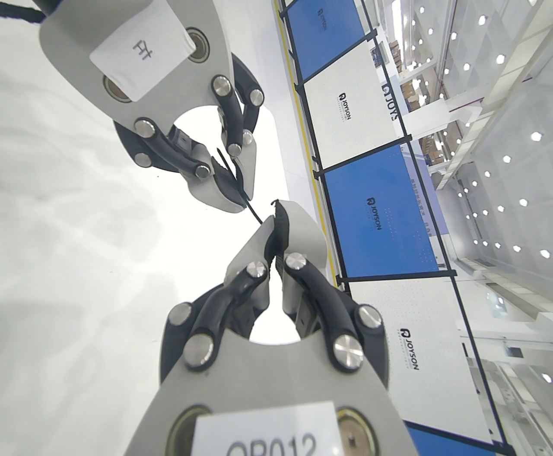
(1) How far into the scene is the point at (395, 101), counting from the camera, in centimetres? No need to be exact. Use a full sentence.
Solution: From the lens, the point at (395, 101) is about 220 centimetres away.
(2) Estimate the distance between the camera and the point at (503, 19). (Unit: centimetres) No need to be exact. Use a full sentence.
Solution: The camera sees the point at (503, 19) at a depth of 365 centimetres.
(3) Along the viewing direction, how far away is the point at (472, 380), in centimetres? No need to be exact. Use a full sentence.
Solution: The depth of the point at (472, 380) is 170 centimetres.
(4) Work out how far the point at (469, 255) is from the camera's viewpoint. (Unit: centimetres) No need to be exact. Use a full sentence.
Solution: The camera's distance to the point at (469, 255) comes out to 603 centimetres.
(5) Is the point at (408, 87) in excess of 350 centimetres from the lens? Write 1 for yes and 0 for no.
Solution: 1
